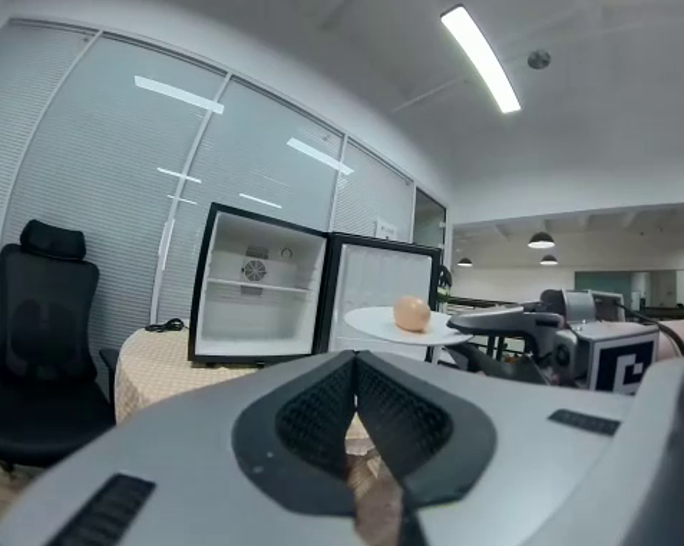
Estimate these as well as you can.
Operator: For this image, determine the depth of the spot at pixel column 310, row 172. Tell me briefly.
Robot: About 1556 mm.
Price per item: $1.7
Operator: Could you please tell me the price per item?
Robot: The price per item is $1.7.
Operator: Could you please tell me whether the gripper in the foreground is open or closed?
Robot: The gripper appears to be closed, with its fingertips together.
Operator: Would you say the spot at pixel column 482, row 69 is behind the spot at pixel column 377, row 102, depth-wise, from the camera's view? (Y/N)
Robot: N
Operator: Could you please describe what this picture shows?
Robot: The picture shows a robot gripper in an office-like room, facing a small open fridge on a table and a white plate with a brown egg on it, with a black office chair to the left.
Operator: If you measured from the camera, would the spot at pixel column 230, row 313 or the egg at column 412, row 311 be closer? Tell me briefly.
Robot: The egg at column 412, row 311 is nearer the lens.
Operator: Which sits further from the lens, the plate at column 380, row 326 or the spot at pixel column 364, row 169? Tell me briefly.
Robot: That would be the spot at pixel column 364, row 169.
